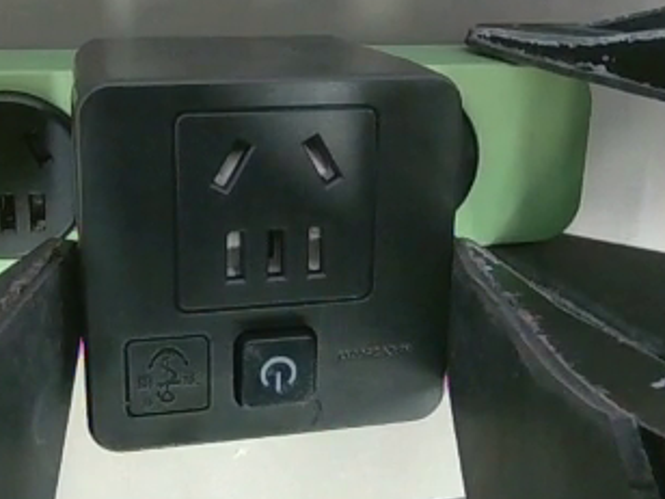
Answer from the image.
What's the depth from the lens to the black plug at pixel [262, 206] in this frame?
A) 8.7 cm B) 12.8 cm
B) 12.8 cm
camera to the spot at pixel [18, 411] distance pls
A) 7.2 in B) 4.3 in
B) 4.3 in
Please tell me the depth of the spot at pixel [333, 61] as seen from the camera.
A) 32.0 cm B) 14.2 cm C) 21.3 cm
B) 14.2 cm
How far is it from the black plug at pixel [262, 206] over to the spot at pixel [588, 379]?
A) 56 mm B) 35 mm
A) 56 mm
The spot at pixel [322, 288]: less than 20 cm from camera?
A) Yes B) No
A) Yes
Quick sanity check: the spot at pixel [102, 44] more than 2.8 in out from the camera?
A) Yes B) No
A) Yes
